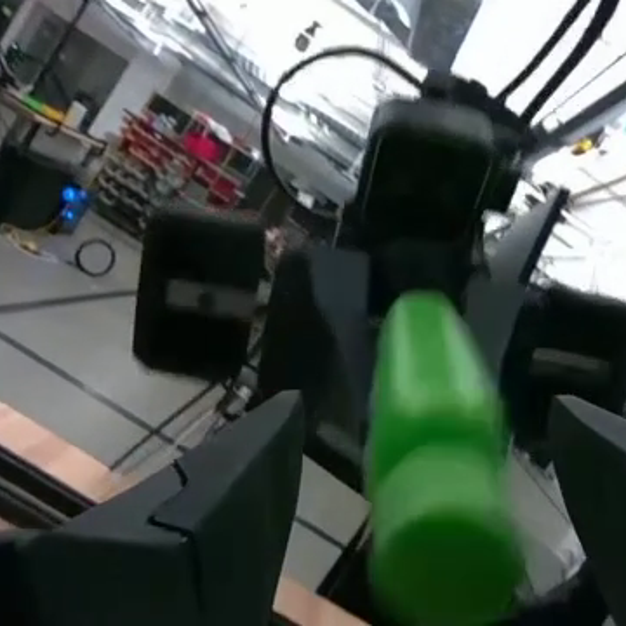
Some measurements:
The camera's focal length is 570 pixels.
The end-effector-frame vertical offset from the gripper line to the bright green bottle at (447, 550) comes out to 0.2 centimeters down.
